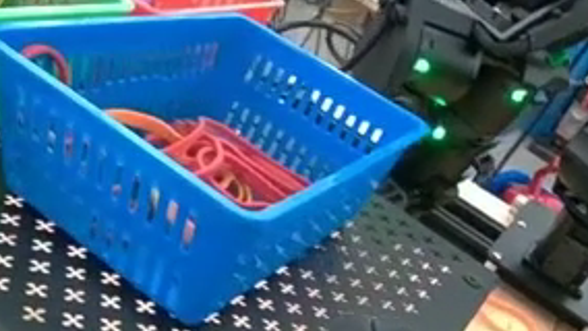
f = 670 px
1. Please report the distance between the lens and the spot at (326, 149). Use cm.
32
2. I need to know: is the spot at (317, 77) nearer the camera than the spot at (535, 21) is? Answer yes or no.
Yes.
3. What depth would a depth sensor at the camera report for the spot at (377, 286)? Use cm.
28
4. The spot at (92, 238) is how far from the camera? Use cm.
22
5. the depth at the spot at (392, 13)? Use cm.
45
6. So is the spot at (442, 9) further from the camera than 20 cm, would you say? Answer yes or no.
Yes.
7. From the spot at (442, 9), how far is the spot at (535, 21)? Use cm.
6
